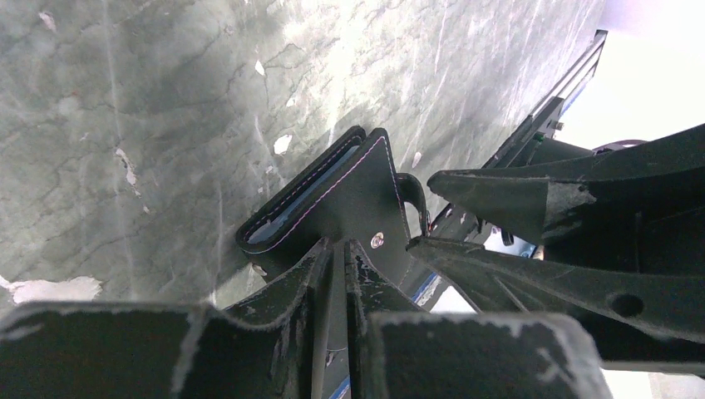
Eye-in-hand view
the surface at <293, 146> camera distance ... 13.7 centimeters
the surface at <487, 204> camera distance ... 18.1 centimeters
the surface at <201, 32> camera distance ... 9.5 centimeters
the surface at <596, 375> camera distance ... 3.1 centimeters
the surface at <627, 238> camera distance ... 15.7 centimeters
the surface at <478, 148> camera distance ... 29.3 centimeters
